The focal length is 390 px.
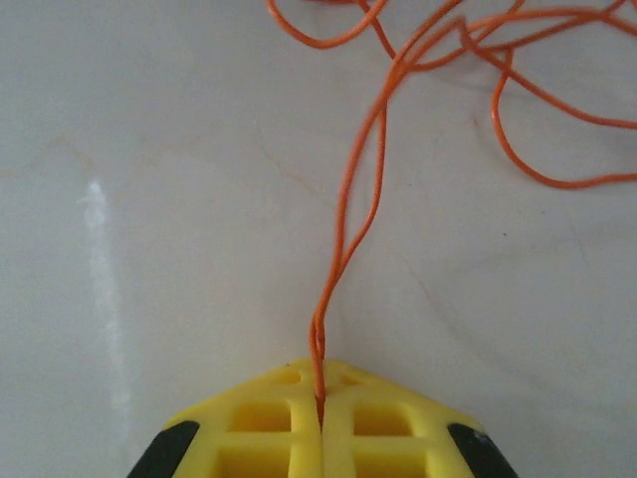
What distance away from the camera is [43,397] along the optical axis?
3.89 inches

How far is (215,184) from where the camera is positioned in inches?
4.24

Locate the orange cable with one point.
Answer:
(367, 170)

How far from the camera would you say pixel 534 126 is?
0.365 feet

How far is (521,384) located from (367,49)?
10.2 centimetres

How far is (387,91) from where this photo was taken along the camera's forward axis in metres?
0.113

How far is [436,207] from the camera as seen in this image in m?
0.108

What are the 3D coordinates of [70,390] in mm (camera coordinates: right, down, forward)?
(-63, 39, 99)

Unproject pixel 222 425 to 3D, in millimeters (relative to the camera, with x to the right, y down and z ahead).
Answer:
(-15, 30, 64)

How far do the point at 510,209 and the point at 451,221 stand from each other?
0.017m

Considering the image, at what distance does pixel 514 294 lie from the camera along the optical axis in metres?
0.104

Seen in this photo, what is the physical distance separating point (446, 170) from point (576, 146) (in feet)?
0.127

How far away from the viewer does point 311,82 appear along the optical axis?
113mm

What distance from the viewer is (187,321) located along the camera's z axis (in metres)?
0.102

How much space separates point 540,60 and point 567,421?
0.331ft
